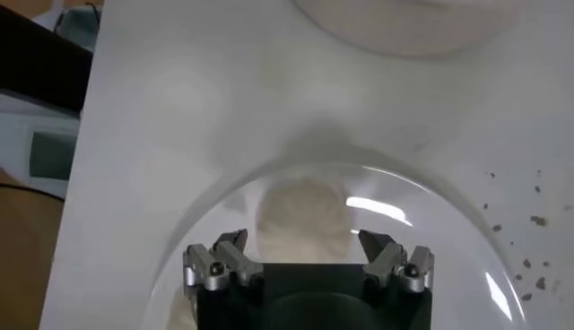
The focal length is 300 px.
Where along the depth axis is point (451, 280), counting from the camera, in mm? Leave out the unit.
258

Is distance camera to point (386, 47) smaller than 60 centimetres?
yep

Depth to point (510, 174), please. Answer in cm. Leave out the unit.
28.0

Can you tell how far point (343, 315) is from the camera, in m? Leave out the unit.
0.125

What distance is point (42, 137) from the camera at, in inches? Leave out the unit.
32.1

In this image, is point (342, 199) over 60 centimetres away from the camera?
nope

